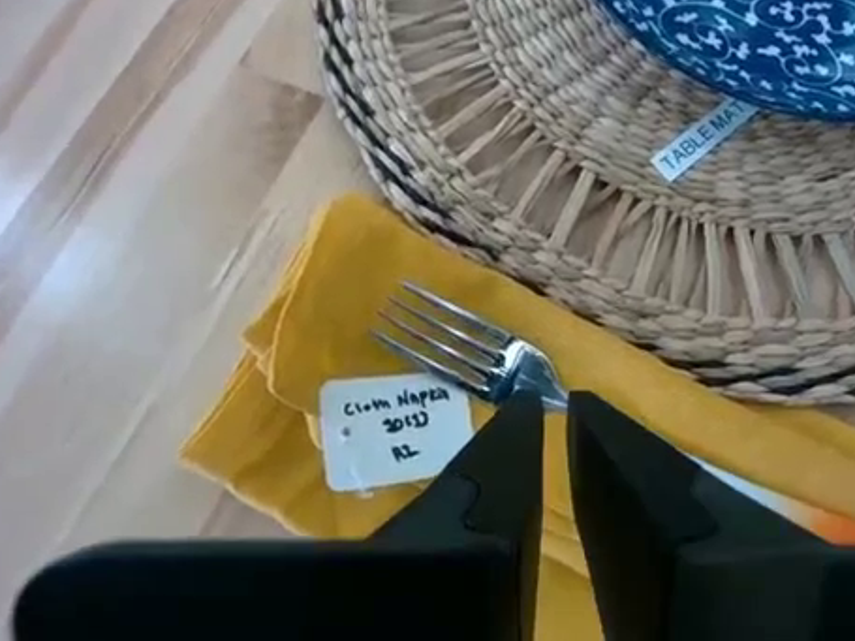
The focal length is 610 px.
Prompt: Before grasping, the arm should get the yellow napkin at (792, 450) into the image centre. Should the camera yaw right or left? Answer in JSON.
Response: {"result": "right"}

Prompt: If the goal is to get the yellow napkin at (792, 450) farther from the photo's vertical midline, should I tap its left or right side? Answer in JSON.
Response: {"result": "left"}

